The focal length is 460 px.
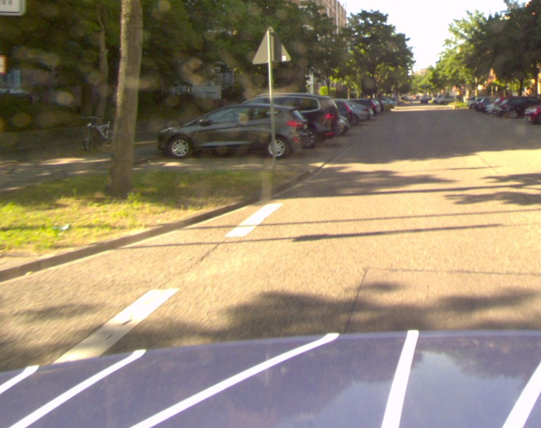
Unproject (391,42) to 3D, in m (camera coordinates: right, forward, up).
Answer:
(12.70, 45.67, 17.87)

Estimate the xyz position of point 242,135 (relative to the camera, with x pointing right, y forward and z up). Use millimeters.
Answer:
(-616, 12567, 2021)

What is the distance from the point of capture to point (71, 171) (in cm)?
1230

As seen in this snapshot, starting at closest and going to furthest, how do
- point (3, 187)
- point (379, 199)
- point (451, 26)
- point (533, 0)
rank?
point (379, 199), point (3, 187), point (533, 0), point (451, 26)

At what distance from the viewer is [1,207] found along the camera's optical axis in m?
8.76

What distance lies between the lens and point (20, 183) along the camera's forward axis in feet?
35.8

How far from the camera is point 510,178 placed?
26.1 ft

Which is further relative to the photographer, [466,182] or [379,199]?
[466,182]

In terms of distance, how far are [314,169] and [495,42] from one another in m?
33.4

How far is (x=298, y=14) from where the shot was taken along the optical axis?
37.0 m

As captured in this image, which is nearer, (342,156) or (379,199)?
(379,199)

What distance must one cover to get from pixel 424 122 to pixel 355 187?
59.9 feet

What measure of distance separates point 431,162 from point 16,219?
7778 millimetres

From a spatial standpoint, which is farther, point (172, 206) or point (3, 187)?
point (3, 187)

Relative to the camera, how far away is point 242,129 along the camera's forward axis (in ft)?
41.2

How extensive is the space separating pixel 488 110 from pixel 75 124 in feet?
94.3

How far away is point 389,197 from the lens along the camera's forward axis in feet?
25.0

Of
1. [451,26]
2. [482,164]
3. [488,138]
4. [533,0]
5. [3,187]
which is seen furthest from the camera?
[451,26]

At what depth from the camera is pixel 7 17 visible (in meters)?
5.33

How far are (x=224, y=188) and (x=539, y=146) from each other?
9.56 meters

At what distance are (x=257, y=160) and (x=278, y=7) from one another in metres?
31.3

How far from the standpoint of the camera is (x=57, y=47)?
16105mm

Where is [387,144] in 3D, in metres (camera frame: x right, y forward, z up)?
(4.15, 15.91, 2.28)
